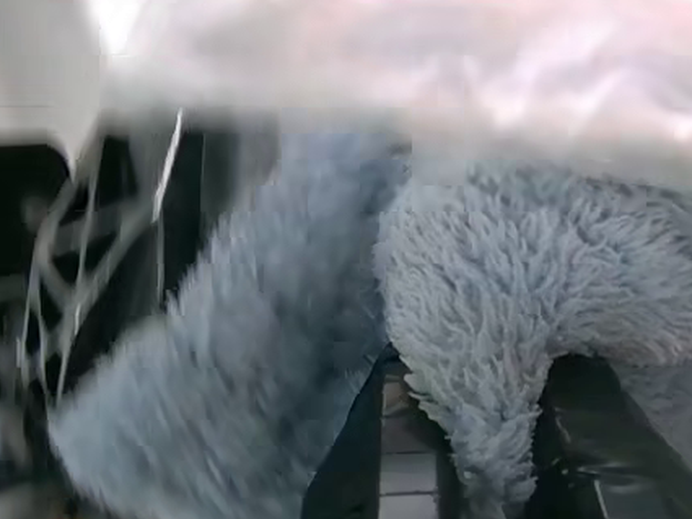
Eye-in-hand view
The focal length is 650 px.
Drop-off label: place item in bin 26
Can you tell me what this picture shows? A close-up from a gripper's camera shows fluffy grey-blue material around dark gripper fingers, with a blurry pale pinkish-white area across the top.
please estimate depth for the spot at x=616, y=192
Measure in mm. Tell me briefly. Depth: 68 millimetres.
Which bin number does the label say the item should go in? The label says bin 26.
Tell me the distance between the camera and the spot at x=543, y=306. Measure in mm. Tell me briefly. Looks like 66 millimetres.
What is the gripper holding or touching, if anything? It appears to be touching a fluffy grey-blue material.
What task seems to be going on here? Handling a soft, fluffy item
